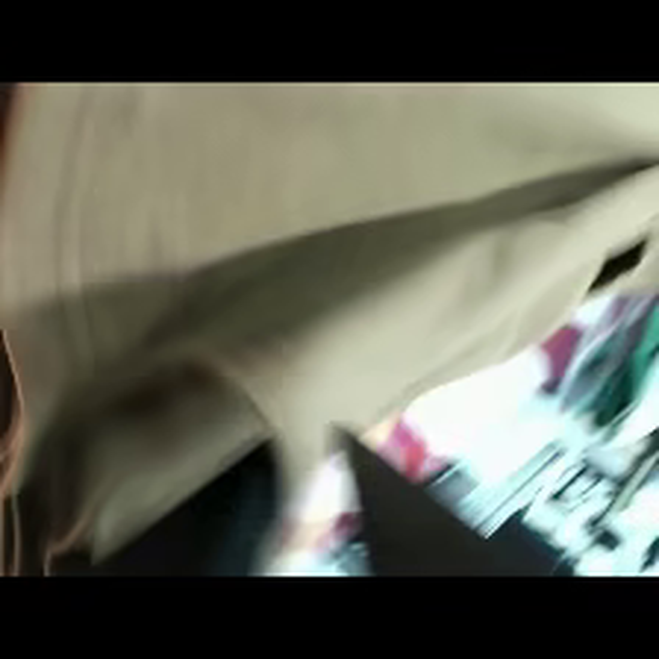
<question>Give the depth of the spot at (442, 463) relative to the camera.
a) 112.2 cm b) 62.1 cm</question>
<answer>b</answer>
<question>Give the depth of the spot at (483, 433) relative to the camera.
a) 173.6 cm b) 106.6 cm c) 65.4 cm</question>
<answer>c</answer>
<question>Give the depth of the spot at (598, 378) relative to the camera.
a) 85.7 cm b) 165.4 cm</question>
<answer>a</answer>
